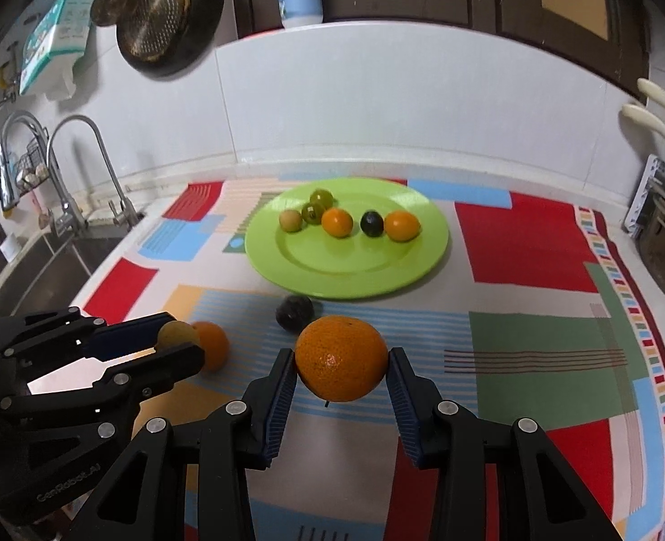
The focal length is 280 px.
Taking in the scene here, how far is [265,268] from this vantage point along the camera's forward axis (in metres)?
0.26

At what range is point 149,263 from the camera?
1.027 ft

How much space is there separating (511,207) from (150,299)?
1.559 ft

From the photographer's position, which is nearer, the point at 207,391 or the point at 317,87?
the point at 207,391

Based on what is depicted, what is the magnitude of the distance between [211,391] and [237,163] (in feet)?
1.19

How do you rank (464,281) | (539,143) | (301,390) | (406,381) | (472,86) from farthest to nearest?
(539,143), (472,86), (464,281), (301,390), (406,381)

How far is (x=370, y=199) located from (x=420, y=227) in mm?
87

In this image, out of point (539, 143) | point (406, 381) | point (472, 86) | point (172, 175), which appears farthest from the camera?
point (172, 175)

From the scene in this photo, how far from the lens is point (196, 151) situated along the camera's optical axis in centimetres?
42.1

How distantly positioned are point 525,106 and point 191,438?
1.516 feet

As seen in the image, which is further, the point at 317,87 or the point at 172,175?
the point at 172,175

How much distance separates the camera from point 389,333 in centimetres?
21.3

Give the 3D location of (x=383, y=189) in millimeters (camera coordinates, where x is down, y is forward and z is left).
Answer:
(-108, 354, -67)

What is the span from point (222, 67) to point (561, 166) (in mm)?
540

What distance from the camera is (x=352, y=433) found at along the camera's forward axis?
0.516 feet

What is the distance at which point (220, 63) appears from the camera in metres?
0.31

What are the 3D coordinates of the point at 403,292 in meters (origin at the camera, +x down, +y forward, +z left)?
(0.019, 0.243, -0.064)

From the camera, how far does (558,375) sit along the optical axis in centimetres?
15.9

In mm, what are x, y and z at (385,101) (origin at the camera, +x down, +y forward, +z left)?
(-229, 321, -70)

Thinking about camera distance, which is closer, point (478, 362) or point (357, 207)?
point (478, 362)

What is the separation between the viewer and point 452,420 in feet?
0.22

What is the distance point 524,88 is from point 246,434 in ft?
1.47

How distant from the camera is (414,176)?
0.37 meters
